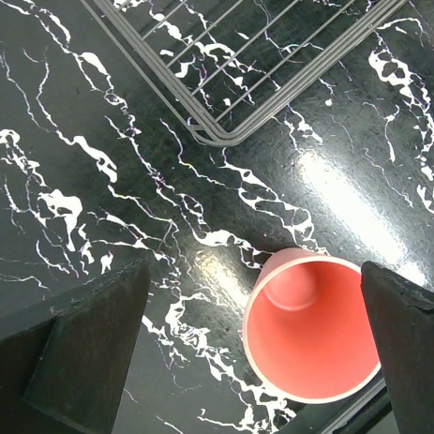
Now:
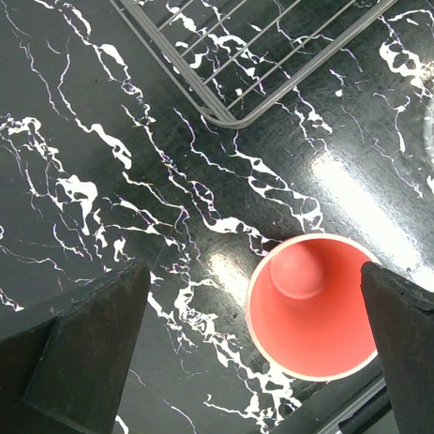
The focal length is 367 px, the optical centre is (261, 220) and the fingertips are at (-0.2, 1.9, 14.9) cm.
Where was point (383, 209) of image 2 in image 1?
[374, 218]
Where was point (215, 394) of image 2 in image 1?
[208, 408]
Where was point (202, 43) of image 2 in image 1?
[189, 52]
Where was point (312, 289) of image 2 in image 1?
[306, 300]
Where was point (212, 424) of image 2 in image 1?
out of view
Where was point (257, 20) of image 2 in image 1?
[244, 28]
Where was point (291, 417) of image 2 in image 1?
[285, 428]
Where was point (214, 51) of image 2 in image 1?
[200, 59]
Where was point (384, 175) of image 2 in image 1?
[375, 185]
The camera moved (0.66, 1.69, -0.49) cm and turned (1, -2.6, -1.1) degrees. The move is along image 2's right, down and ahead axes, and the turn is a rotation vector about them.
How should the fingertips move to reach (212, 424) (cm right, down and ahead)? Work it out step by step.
Match in image 1: out of view, so can't triangulate
Depth by eye: about 34.8 cm
Right of the camera: about -4.7 cm
Down from the camera: about 19.5 cm
Offset = (right, down, depth) - fingertips = (-4.7, 19.5, 34.8) - (-0.2, 1.9, 14.9) = (-4.5, 17.6, 19.9) cm
If I closed now, would that point be between the fingertips? no
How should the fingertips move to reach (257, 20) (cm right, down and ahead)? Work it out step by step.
Match in image 1: (244, 28)
Lens distortion: small
With the camera's turn undone = (244, 28) rotated by (-1, 2.6, 1.1) degrees = (264, 36)
Parallax in y = 36 - 20 = 16 px
Pixels from centre = 36 - 220 = -184 px
Depth = (focal length * move down - pixels from centre * move ahead) / parallax = (367 * 1.69 - (-184) * (-0.49)) / 16 = (620.23 - 90.16) / 16 = 530.07 / 16 = 33.1 cm
Right of the camera: about -0.3 cm
Down from the camera: about -18.3 cm
Offset = (right, down, depth) - fingertips = (-0.3, -18.3, 33.1) - (-0.2, 1.9, 14.9) = (-0.1, -20.2, 18.2) cm
If I closed now, would that point be between the fingertips? no
